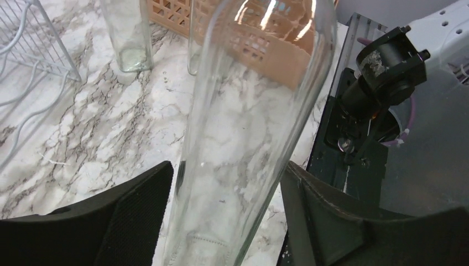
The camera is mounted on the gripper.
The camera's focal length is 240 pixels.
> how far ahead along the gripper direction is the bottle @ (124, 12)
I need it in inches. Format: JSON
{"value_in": 9.0}
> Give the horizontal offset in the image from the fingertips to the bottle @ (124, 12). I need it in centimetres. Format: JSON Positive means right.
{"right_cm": -13.1}
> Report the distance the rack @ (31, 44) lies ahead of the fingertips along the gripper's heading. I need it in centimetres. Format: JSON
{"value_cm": 26.5}
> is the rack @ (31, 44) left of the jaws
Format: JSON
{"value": true}
